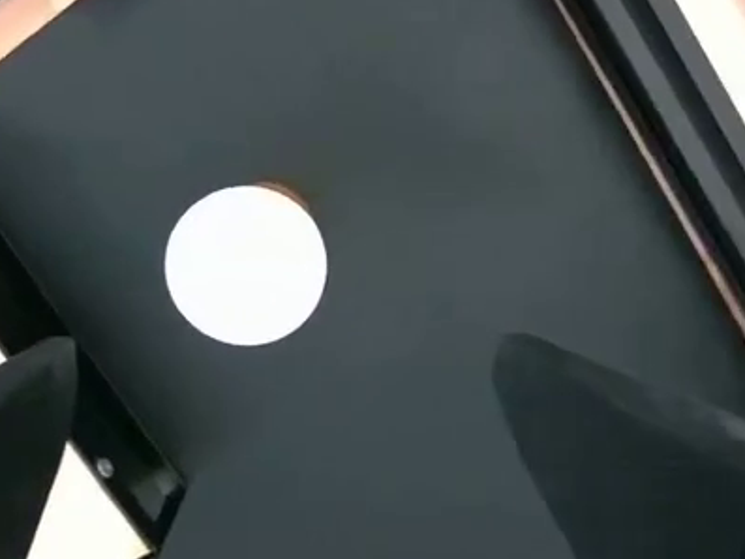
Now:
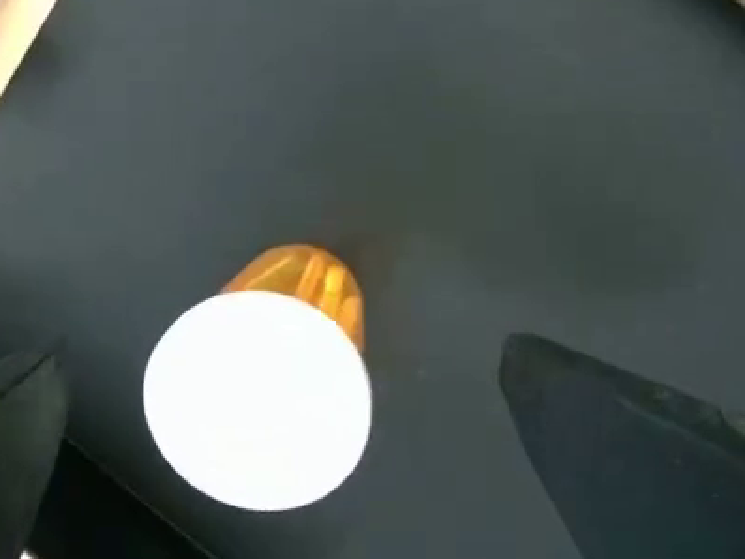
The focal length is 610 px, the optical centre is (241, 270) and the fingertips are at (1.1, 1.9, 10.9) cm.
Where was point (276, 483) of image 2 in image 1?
[251, 317]
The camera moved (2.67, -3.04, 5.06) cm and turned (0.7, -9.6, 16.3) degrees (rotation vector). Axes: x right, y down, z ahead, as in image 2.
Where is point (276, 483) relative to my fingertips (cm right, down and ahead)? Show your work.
Same point in image 1: (251, 317)
Lens distortion: small
Corrected for the turn = (251, 317) rotated by (-0.7, 9.6, -16.3) degrees = (367, 306)
Parallax in y = 306 - 483 = -177 px
Pixels from centre = 306 - 270 = 36 px
Depth = (focal length · move down - pixels from centre · move ahead) / parallax = (610 · (-3.04) - 36 · 5.06) / (-177) = (-1854.4 - 182.16) / (-177) = -2036.56 / (-177) = 11.5 cm
Right of the camera = (x - centre x) · depth / focal length = (276 - 241) · 11.5 / 610 = 0.7 cm
Down from the camera = (y - centre y) · depth / focal length = (483 - 270) · 11.5 / 610 = 4.0 cm
Offset = (right, down, depth) - fingertips = (0.7, 4.0, 11.5) - (1.1, 1.9, 10.9) = (-0.4, 2.1, 0.6) cm
If I closed now, would that point be between the fingertips? no
